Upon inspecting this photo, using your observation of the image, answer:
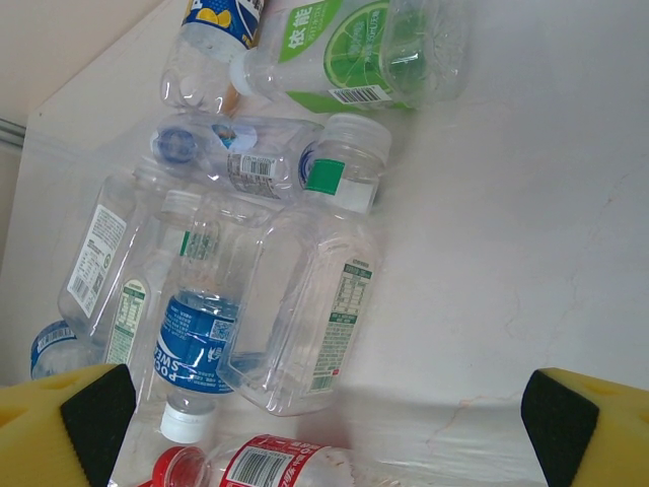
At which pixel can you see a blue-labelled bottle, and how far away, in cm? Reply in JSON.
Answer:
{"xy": [198, 345], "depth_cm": 23.6}

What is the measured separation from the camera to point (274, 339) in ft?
0.68

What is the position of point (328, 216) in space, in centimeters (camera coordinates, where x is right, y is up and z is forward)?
(0.3, 1.4, 21.4)

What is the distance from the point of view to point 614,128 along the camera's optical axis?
7.21 inches

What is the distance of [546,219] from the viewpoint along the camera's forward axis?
7.56 inches

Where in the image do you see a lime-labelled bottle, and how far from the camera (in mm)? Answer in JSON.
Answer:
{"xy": [345, 51], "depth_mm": 214}

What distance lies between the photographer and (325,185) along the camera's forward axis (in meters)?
0.22

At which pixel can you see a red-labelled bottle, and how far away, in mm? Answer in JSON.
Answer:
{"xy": [264, 467], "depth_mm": 196}

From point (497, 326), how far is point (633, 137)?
0.345 feet

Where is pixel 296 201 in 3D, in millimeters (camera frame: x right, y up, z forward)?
(-15, 24, 232)

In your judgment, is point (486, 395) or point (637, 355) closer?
point (637, 355)

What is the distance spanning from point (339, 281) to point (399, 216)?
0.201ft

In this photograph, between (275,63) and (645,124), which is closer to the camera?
(645,124)

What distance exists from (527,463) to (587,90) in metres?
0.18

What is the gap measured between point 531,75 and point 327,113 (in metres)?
0.13

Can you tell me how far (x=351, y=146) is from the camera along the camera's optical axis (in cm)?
21.8

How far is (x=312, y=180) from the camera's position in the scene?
22.3 centimetres

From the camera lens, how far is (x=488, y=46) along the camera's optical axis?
226 millimetres

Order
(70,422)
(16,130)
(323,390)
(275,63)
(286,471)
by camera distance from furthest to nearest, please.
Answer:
1. (16,130)
2. (275,63)
3. (323,390)
4. (286,471)
5. (70,422)

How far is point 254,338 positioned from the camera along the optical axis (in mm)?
215

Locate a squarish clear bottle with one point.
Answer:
(314, 315)
